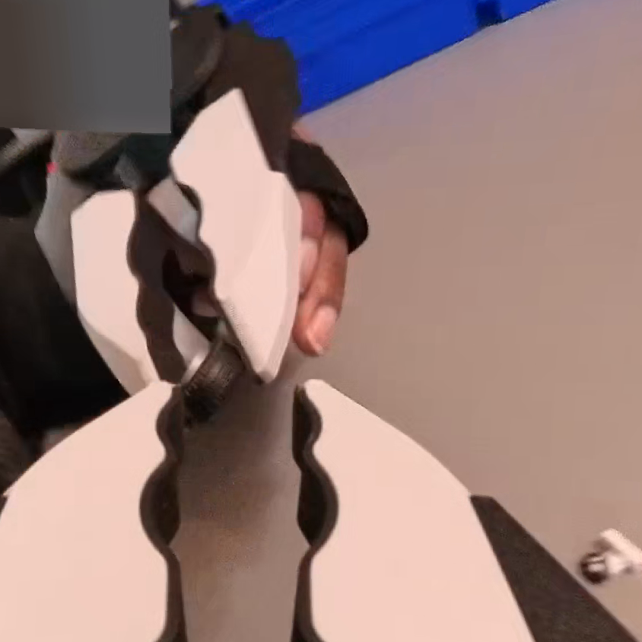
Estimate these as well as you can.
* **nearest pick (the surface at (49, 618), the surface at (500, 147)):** The surface at (49, 618).
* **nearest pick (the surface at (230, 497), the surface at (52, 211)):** The surface at (52, 211).
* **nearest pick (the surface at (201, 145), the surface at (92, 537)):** The surface at (92, 537).
